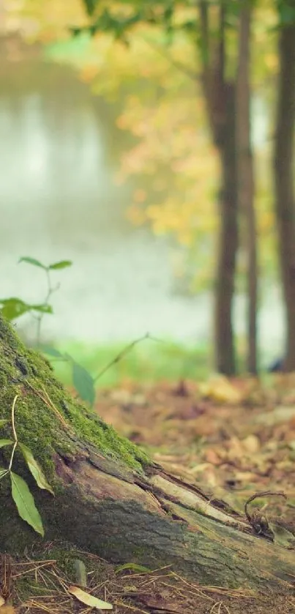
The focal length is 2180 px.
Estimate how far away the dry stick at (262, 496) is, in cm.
208.0
